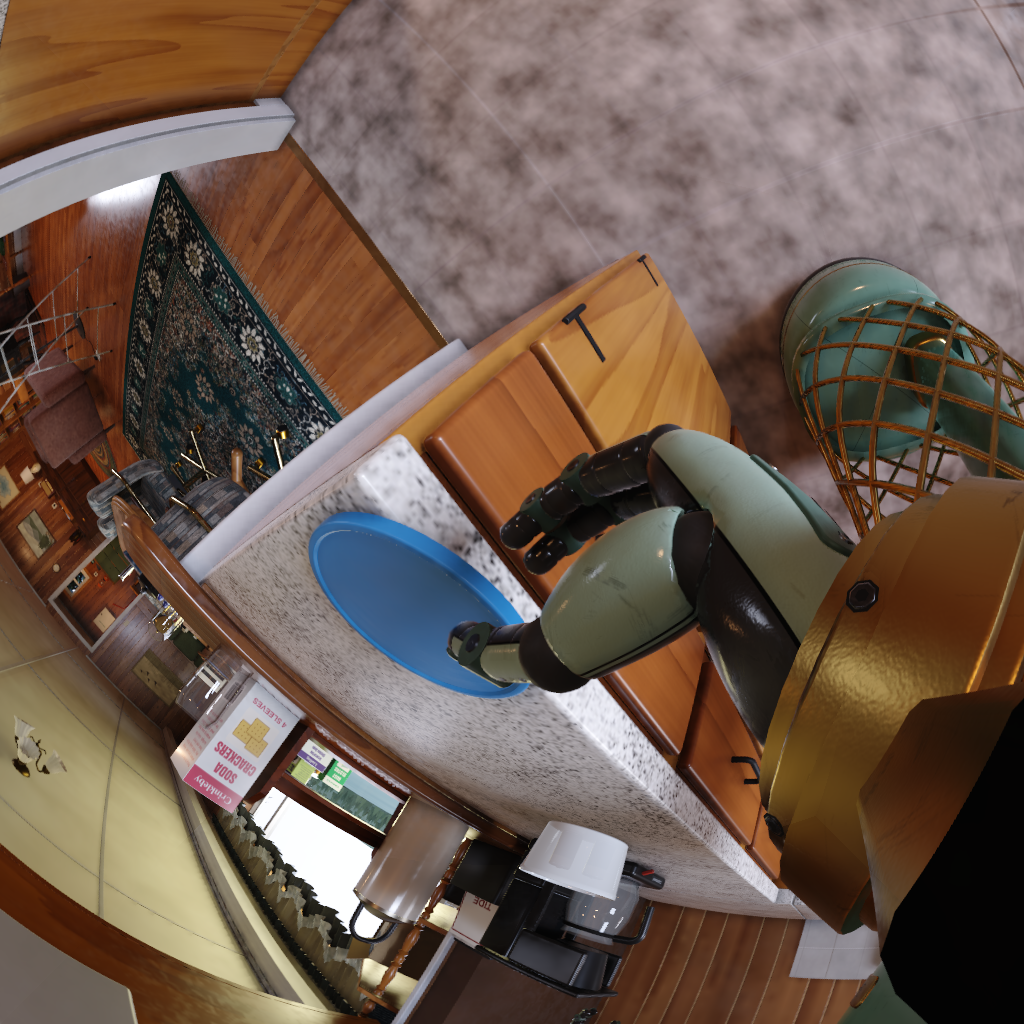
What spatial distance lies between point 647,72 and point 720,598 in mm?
1041

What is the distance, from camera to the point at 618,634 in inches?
3.11

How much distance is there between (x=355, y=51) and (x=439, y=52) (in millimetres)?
271

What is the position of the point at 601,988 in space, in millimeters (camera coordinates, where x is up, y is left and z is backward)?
(-884, -166, -484)

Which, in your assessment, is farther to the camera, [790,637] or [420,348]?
[420,348]

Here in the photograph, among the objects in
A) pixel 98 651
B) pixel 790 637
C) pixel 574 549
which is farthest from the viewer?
pixel 98 651

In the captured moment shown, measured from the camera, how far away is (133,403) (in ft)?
8.395

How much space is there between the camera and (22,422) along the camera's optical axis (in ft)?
14.469

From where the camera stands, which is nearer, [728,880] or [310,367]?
[728,880]

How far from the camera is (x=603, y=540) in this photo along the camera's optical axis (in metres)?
0.085

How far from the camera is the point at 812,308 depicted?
61.4 centimetres

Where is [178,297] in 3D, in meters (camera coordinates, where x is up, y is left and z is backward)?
(1.022, 1.589, -1.557)

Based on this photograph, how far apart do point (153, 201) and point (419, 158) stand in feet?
5.048

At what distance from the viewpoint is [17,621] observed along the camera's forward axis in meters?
2.647

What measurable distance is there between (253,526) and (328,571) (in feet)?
1.724

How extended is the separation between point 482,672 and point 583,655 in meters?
0.040

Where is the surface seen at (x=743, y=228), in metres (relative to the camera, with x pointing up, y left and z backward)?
(0.577, -0.471, -0.704)

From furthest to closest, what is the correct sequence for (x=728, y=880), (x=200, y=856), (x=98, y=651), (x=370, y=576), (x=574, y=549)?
(x=98, y=651) > (x=200, y=856) > (x=728, y=880) > (x=370, y=576) > (x=574, y=549)

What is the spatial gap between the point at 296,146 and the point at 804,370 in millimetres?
1453

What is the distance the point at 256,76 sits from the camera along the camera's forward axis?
0.655 meters

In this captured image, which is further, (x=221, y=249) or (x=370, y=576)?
(x=221, y=249)

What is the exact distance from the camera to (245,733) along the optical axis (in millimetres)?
598

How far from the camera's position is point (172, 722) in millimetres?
5721
